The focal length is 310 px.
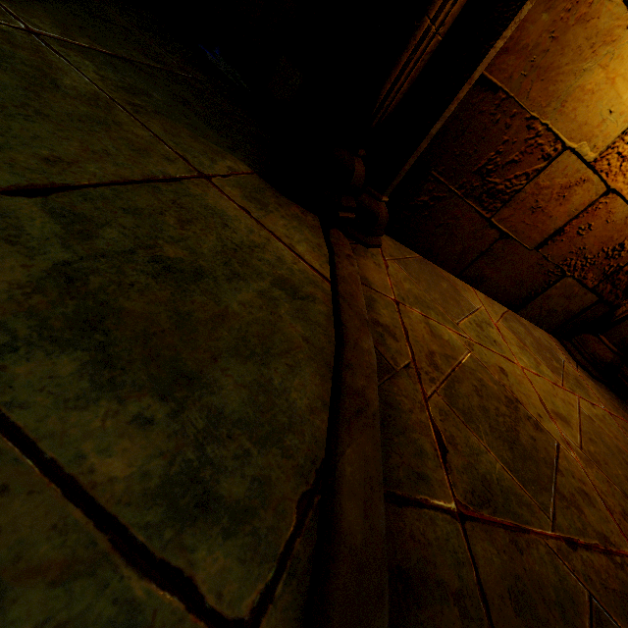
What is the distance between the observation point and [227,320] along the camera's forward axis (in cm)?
96

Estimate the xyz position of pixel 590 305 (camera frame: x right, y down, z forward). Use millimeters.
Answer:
(2691, -81, 3059)

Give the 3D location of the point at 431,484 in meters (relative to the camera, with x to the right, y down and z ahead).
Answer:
(0.39, 0.57, 1.05)

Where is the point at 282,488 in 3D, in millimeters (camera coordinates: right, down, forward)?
(-72, 395, 712)

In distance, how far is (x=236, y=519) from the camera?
625 mm

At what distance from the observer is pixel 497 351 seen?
218 cm

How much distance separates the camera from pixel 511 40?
71.0 inches

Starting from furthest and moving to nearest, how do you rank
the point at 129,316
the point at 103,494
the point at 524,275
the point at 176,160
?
the point at 524,275 → the point at 176,160 → the point at 129,316 → the point at 103,494

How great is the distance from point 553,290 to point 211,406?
335 cm

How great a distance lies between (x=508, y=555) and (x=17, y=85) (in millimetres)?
2403

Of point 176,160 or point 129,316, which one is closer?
point 129,316

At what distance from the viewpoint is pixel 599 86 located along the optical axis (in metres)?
1.92

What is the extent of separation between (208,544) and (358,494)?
357 mm

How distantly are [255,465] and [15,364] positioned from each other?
0.52m

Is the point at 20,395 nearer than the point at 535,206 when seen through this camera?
Yes

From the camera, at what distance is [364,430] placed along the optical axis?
36.0 inches

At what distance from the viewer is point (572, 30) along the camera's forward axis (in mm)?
1759

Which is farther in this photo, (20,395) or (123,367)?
(123,367)

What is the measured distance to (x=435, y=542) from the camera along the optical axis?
907 millimetres

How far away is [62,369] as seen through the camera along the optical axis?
25.1 inches

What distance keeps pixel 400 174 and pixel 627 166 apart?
1680 millimetres

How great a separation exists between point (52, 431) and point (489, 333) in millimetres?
2507

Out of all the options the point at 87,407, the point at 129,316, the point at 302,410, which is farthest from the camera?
the point at 302,410
